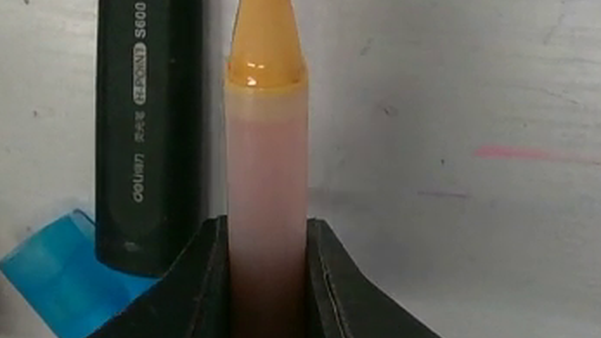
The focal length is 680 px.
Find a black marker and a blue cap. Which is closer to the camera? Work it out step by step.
Black marker: at (149, 125), depth ≈ 15.5 cm
Blue cap: at (77, 293), depth ≈ 17.7 cm
Depths: 15.5 < 17.7
Closer to the camera: black marker
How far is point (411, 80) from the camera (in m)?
0.150
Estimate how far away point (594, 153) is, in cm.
14.4
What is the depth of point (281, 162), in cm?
11.0
